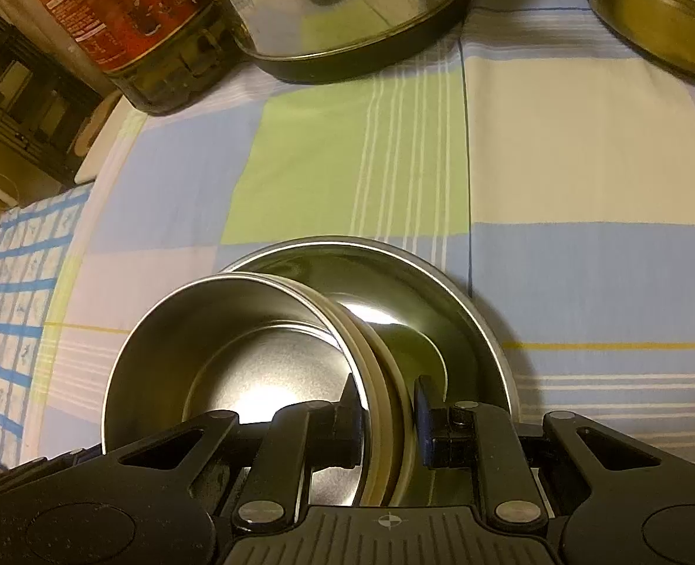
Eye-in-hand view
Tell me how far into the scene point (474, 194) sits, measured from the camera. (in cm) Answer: 25.2 centimetres
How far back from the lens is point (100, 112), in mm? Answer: 1719 millimetres
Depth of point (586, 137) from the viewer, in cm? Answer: 23.7 centimetres
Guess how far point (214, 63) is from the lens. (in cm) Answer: 39.3 centimetres
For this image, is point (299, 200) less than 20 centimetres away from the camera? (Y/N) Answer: N
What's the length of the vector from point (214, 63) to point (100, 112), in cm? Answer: 177.6 centimetres
